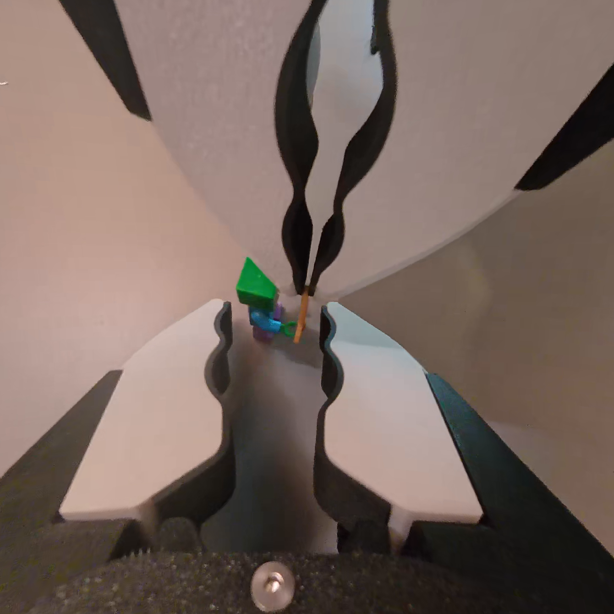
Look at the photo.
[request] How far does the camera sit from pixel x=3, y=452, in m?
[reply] 0.124 m
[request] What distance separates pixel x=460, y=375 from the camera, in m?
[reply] 0.150 m
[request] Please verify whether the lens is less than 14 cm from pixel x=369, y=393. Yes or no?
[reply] yes
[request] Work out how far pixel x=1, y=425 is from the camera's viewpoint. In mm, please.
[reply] 127 mm
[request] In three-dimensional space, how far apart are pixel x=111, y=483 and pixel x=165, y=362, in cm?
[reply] 3.5 cm
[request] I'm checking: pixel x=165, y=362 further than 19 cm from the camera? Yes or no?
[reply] no
